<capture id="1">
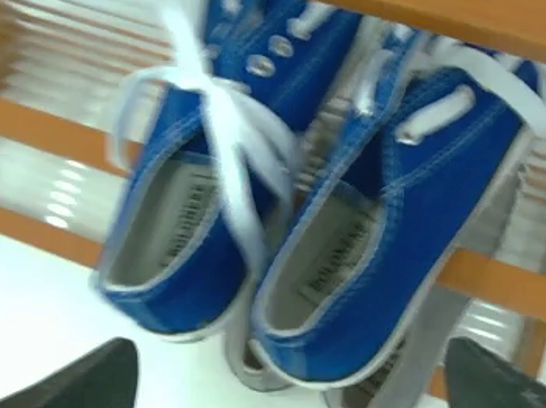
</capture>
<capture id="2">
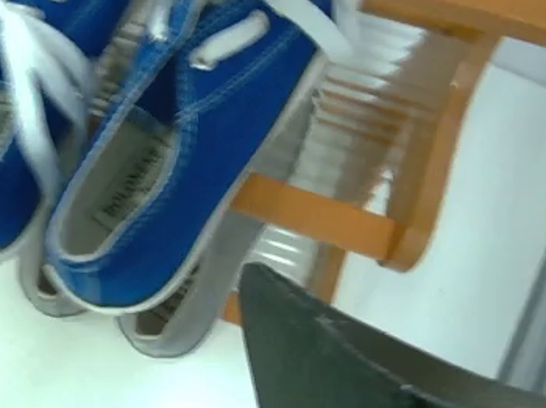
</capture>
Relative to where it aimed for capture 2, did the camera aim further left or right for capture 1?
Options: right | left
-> left
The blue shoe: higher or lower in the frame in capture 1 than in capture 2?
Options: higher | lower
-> lower
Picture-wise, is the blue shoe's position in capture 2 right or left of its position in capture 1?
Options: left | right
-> left
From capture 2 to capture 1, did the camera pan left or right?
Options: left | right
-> left
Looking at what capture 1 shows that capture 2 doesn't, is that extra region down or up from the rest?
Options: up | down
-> up
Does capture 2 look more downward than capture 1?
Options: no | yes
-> yes
